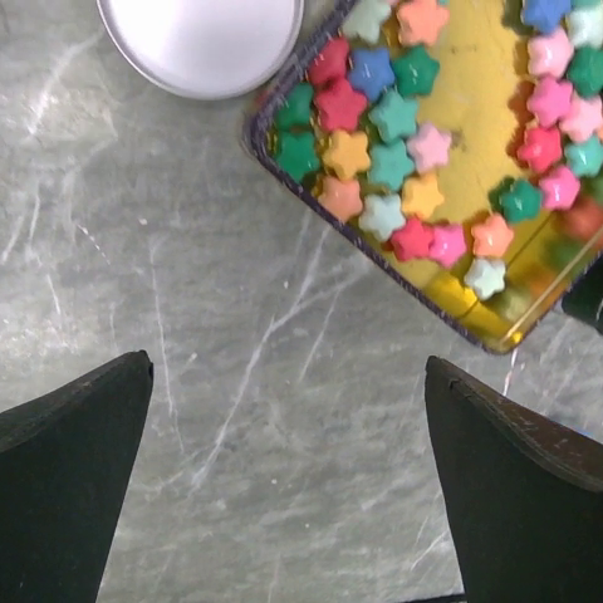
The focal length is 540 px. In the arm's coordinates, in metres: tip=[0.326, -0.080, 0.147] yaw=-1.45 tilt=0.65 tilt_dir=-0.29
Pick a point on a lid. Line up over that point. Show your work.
Lid: pixel (207, 47)
Spot straight below the gripper: (219, 262)
Gap right in the image ≈ -0.002 m
Gap up in the image ≈ 0.099 m
Image right, in the arm's axes = (cos(yaw), sin(yaw)) = (cos(-1.45), sin(-1.45)) = (0.121, -0.993)
Image up, in the arm's axes = (-sin(yaw), cos(yaw)) = (0.993, 0.121)
Move = gap right * image right + gap up * image up = -0.002 * (0.121, -0.993) + 0.099 * (0.993, 0.121) = (0.098, 0.014) m
Target = tip + move = (0.326, -0.080) + (0.098, 0.014) = (0.424, -0.066) m
Length of the move = sqrt(0.098^2 + 0.014^2) = 0.099 m
Lined up already (within 0.02 m)? 0.099 >= 0.02, so no
